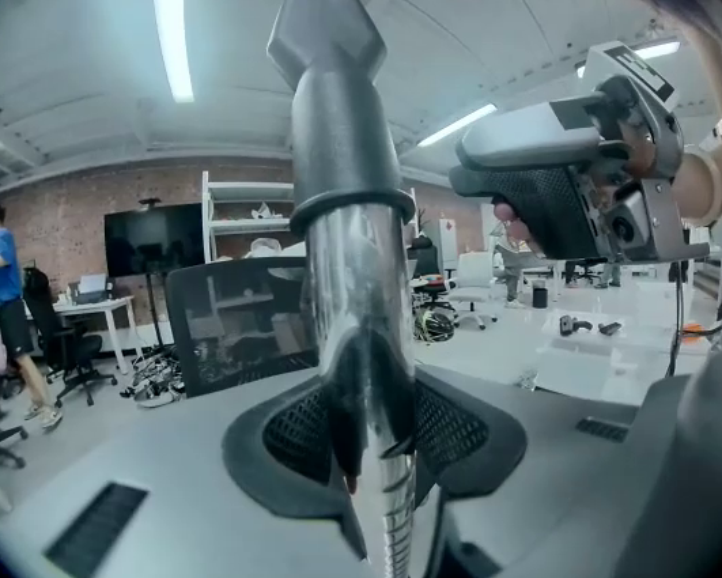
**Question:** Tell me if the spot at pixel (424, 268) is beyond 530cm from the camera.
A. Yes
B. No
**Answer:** B. No

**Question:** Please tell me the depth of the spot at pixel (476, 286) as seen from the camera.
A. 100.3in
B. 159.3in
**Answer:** A. 100.3in

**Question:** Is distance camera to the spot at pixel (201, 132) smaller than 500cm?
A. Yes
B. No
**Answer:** A. Yes

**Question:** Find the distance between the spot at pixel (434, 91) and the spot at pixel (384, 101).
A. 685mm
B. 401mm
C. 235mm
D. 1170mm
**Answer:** A. 685mm

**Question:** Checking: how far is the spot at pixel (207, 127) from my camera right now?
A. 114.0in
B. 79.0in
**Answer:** B. 79.0in

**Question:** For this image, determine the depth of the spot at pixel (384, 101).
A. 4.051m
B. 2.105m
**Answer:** B. 2.105m

